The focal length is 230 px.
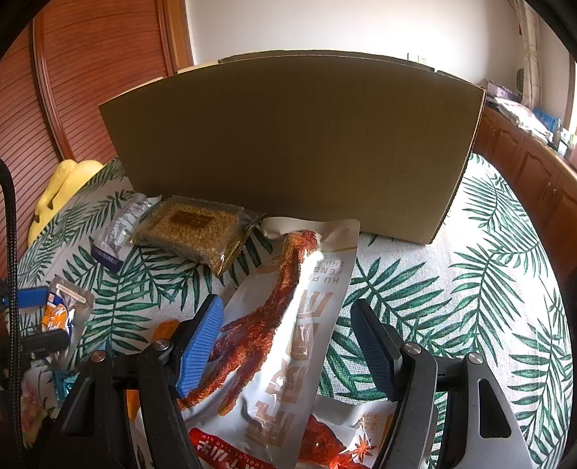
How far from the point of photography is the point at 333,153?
13.0 centimetres

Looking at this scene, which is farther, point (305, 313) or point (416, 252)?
point (416, 252)

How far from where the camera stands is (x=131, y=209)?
0.187 metres

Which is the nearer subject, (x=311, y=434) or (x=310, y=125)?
(x=311, y=434)

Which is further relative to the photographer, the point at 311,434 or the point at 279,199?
the point at 279,199

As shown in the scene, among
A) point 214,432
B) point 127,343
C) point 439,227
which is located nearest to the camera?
point 214,432

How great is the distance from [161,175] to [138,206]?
0.038 meters

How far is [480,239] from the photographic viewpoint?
0.158 metres

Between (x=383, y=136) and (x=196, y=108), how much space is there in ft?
0.381

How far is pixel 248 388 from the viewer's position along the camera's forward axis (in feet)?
0.265

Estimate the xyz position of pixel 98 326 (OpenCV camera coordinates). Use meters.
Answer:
(-0.142, 0.068, 0.121)

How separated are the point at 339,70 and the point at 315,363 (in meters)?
0.139

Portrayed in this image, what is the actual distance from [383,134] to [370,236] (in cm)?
8.1

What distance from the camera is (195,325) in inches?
3.28

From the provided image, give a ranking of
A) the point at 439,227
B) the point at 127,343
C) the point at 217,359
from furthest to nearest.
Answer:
the point at 439,227 → the point at 127,343 → the point at 217,359

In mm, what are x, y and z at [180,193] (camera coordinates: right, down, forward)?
(-100, -38, 199)

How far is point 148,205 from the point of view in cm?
18.9

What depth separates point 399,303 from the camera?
0.424ft

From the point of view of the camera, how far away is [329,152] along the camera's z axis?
0.129 m

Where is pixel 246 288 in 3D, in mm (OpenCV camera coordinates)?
(-25, 31, 133)

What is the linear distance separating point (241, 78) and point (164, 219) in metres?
0.123

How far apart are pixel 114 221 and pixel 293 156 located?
0.175 meters

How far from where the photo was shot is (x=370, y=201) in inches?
5.75
